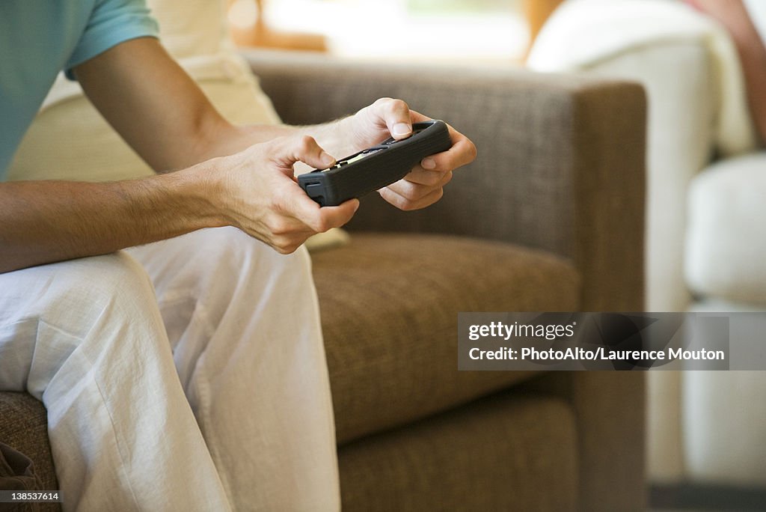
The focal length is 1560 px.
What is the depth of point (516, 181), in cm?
271.6
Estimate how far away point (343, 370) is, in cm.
221.4
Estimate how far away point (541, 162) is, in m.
2.668
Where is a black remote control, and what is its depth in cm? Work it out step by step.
Position in the image: (375, 165)
Edge pixels: (309, 195), (448, 132)
Size in pixels = √((448 − 309)² + (195 − 132)²) = 153 px
Real size ≈ 18.0 cm
Distance = focal length × real size ÷ size in pixels = 1560 × 18.0 ÷ 153 = 183.5 cm
